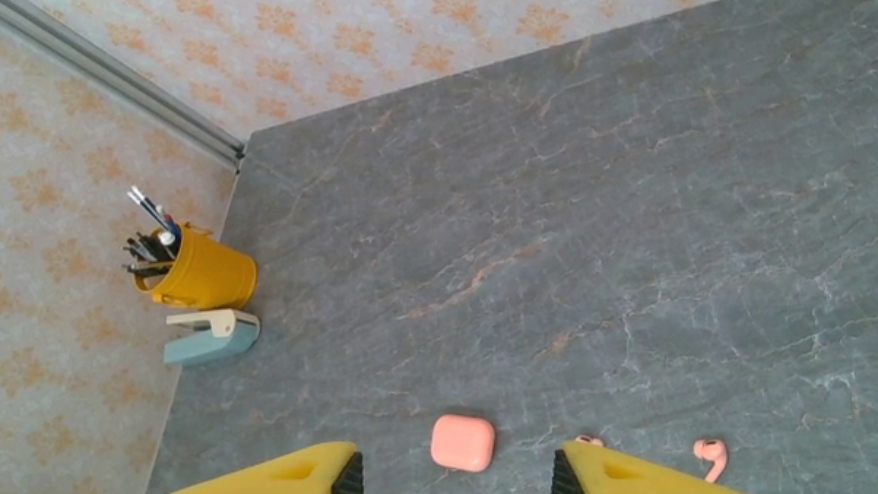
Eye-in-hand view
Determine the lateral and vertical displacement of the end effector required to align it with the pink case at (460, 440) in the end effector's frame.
Right: 0.004 meters, down: 0.296 meters

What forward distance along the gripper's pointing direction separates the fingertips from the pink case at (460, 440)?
Around 0.310 meters

